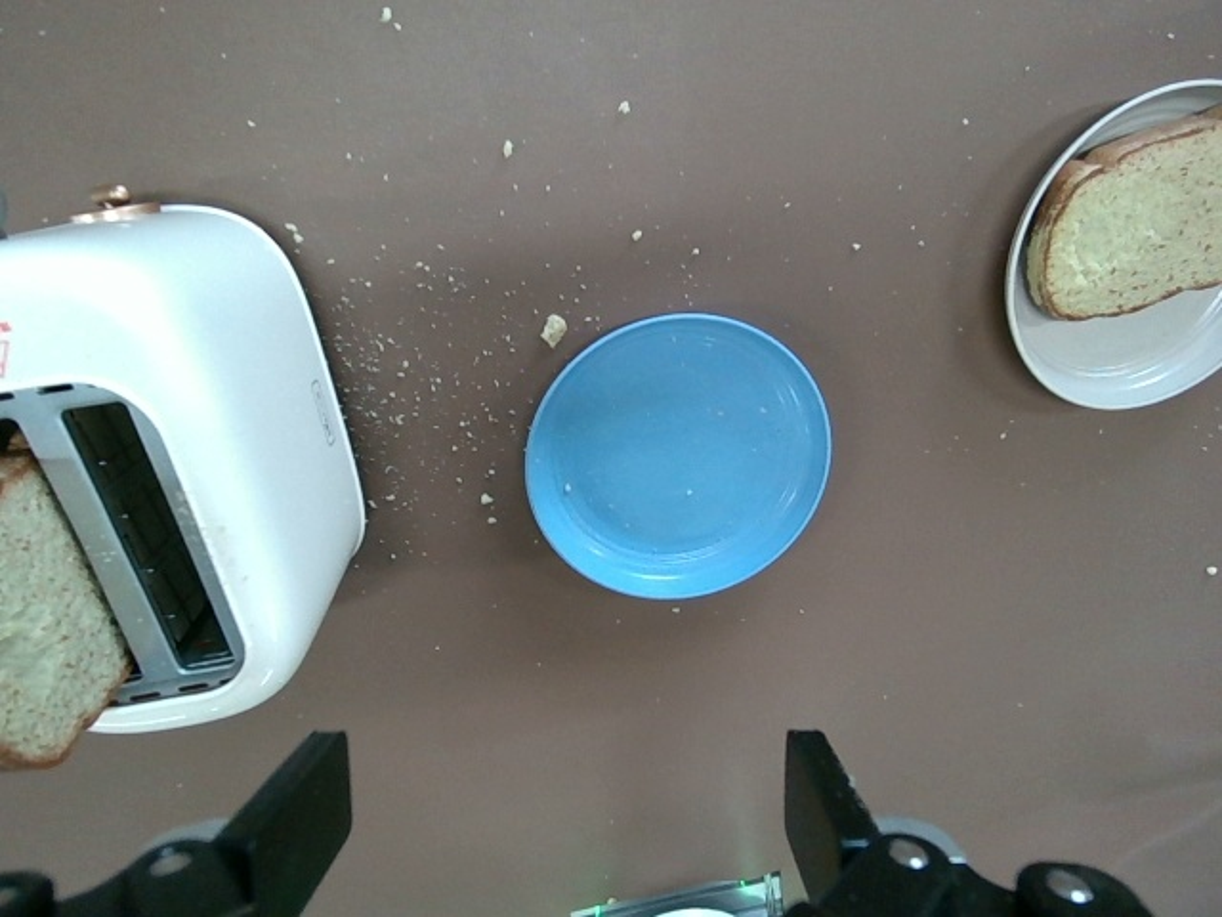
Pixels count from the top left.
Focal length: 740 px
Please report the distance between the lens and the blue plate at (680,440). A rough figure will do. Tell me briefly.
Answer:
Somewhere near 19 in.
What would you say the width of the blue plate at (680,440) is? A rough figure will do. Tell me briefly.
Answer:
Around 8 in across.
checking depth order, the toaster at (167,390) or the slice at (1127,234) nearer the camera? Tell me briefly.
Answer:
The toaster.
